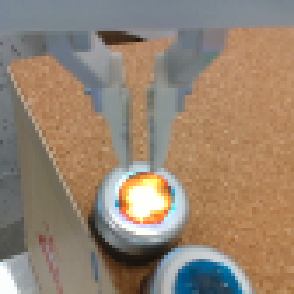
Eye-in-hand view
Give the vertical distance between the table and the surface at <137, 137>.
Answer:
Approximately 0.0 inches
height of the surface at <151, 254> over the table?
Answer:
Approximately 0.7 inches
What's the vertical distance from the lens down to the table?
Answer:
Approximately 10.1 inches
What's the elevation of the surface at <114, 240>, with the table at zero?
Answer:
Approximately 1.0 inches
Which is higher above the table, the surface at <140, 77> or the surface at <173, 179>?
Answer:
The surface at <173, 179>
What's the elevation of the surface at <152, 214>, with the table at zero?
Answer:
Approximately 1.6 inches
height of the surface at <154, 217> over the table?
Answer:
Approximately 1.6 inches
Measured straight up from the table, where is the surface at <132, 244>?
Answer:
Approximately 1.2 inches
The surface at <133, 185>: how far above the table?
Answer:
Approximately 1.8 inches
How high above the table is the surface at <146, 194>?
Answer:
Approximately 1.8 inches
